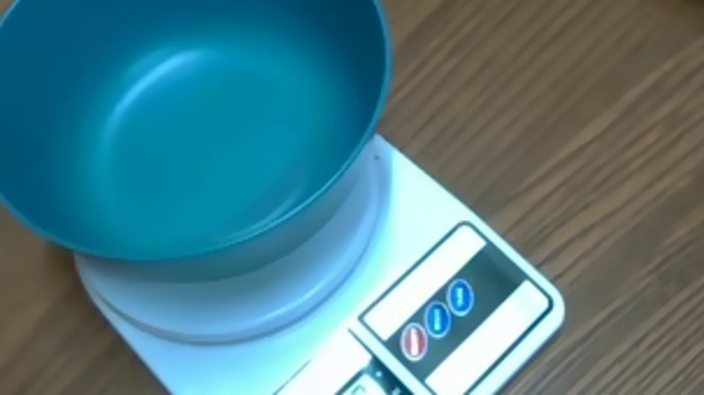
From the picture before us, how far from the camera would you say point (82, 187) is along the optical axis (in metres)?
0.340

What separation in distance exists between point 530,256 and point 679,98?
0.122 meters

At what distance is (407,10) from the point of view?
1.438ft

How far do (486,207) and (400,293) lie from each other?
71mm

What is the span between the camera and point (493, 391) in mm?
313

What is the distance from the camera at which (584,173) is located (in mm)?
376

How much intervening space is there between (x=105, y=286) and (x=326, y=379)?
0.104 metres

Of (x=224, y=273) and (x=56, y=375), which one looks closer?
(x=224, y=273)

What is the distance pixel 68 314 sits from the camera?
14.22 inches

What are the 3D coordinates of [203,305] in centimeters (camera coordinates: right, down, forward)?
(-6.2, 4.5, 31.4)

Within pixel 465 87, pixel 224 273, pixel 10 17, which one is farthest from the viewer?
pixel 465 87

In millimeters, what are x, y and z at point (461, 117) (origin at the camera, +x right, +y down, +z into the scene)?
(57, -41, 398)

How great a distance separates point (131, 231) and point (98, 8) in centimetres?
10.5

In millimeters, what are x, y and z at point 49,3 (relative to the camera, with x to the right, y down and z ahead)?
(-131, -84, 330)

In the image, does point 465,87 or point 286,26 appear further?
point 465,87

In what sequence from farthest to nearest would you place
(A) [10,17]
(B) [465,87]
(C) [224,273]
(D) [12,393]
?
(B) [465,87] → (D) [12,393] → (A) [10,17] → (C) [224,273]

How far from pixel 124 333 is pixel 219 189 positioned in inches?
3.01

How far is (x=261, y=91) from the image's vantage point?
36.1 centimetres

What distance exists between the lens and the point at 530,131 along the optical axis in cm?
39.1

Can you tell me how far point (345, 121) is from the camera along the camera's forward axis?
1.121ft

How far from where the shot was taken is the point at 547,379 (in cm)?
32.6

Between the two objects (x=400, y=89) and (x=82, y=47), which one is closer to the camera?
(x=82, y=47)

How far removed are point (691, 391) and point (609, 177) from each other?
10.9cm
